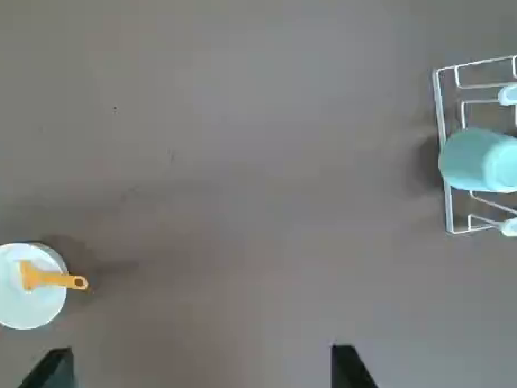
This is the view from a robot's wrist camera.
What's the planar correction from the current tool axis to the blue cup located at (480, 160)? The alignment correction needed for the blue cup located at (480, 160) in the gripper's own frame is 27.7 centimeters right and 5.7 centimeters up.
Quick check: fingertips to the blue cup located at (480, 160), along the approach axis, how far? To be level with the blue cup located at (480, 160), the gripper must still advance 32.1 centimeters.
